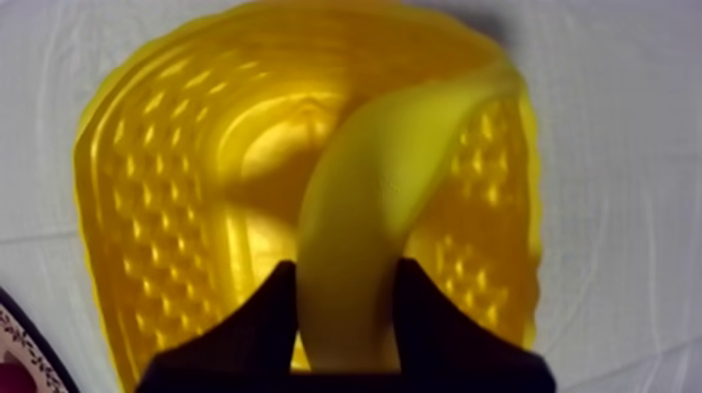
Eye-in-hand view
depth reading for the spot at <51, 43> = 22 centimetres
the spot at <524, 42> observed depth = 24 centimetres
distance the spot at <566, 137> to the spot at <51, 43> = 38 centimetres
